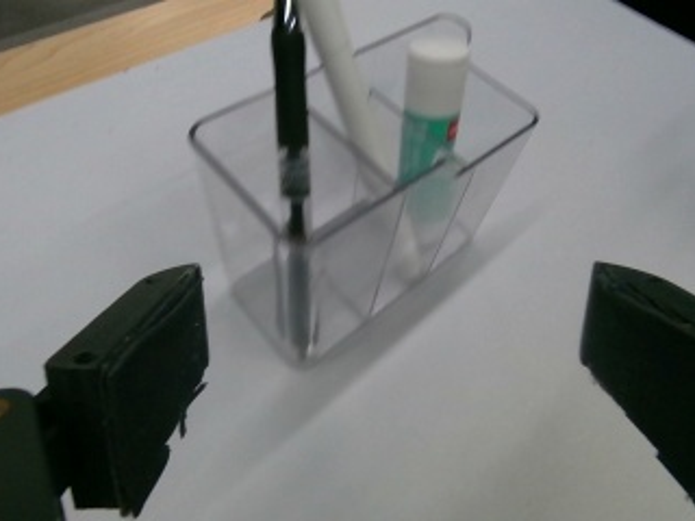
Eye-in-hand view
Q1. Which is farther from the spot the photo was taken from, the glue stick at (431,103) or the black pen at (289,131)?
1: the black pen 2: the glue stick
A1. 2

Q2. Which object has the greater depth, the surface at (437,229) or the white pen-like stick at (344,74)?
1: the surface at (437,229) 2: the white pen-like stick at (344,74)
A2. 1

Q3. Can you tell me which is farther away, the surface at (435,400) or the surface at (166,218)?
1: the surface at (166,218) 2: the surface at (435,400)
A3. 1

Q4. Say which is nearer to the lens: the surface at (567,278) or the surface at (246,265).
1: the surface at (567,278) 2: the surface at (246,265)
A4. 2

Q5. If you measured straight from the glue stick at (431,103) to the white pen-like stick at (344,74) with a ruler, what would you get?
1: 12.5cm 2: 5.7cm 3: 2.6cm 4: 27.1cm
A5. 2

Q6. Find the distance between the surface at (246,265) and the black pen at (289,131).
1: 20.2cm 2: 10.4cm 3: 5.4cm
A6. 3

Q7. Check: the surface at (59,252) nearer than 10cm to camera?
1: No 2: Yes
A7. 1

